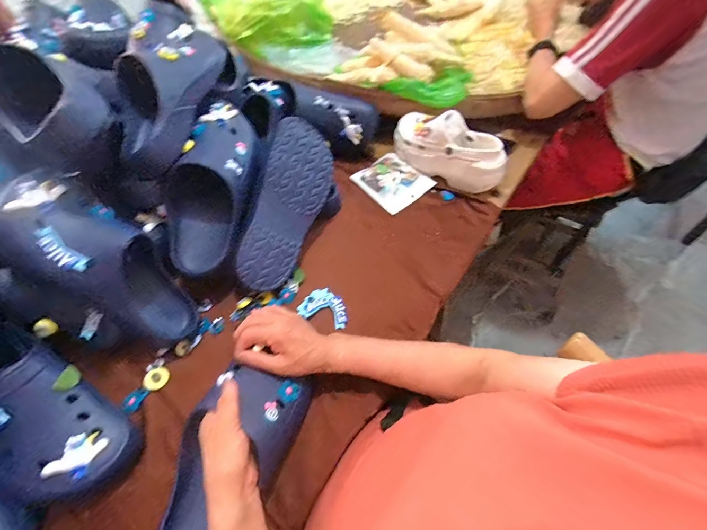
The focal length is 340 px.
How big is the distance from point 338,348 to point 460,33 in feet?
3.42

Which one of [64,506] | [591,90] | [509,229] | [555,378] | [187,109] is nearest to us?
[555,378]

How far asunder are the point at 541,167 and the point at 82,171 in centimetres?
95.8

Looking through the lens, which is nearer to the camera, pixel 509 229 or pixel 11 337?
pixel 11 337

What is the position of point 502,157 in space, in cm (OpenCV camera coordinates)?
(27.8, -20.1, 63.4)

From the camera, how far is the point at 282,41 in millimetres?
996

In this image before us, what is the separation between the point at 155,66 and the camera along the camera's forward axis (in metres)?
0.48

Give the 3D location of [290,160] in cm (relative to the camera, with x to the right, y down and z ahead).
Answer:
(-10.7, -17.6, 57.0)

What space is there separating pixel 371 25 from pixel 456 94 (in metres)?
0.76

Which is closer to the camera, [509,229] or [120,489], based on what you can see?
[120,489]

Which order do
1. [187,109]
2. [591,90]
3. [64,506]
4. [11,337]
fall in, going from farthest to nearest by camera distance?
1. [591,90]
2. [187,109]
3. [11,337]
4. [64,506]

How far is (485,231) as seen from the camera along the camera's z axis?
637 mm

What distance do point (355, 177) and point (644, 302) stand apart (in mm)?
1382

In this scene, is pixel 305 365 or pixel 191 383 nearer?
pixel 305 365

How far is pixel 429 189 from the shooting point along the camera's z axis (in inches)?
27.14

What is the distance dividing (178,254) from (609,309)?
4.656ft

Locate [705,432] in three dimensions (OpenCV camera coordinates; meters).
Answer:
(0.193, 0.092, 0.186)

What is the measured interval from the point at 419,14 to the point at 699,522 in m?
1.31

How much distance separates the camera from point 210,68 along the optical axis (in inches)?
22.14

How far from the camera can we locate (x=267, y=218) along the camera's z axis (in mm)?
551

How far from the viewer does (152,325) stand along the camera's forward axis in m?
0.48

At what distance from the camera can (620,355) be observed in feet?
3.81

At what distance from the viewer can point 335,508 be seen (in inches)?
13.83
